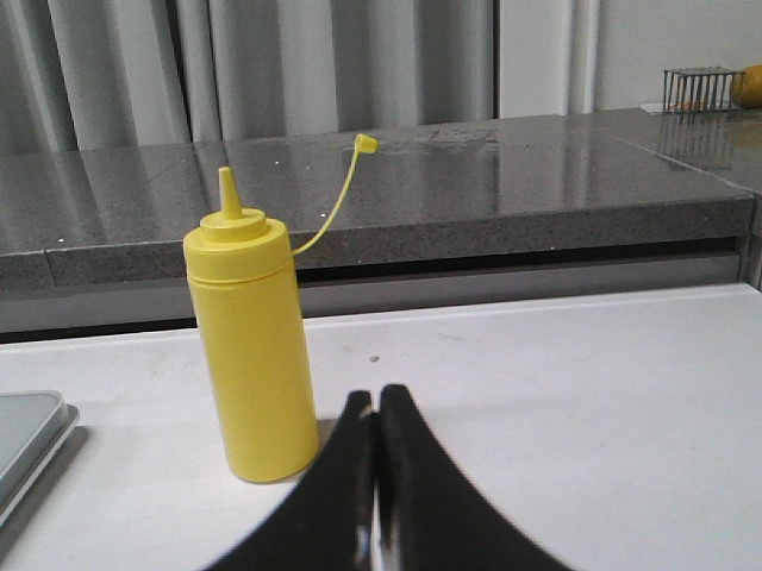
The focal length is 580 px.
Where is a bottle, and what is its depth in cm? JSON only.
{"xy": [242, 276], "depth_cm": 32.6}
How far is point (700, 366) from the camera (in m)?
0.467
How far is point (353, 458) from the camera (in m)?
0.085
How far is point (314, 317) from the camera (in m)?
0.610
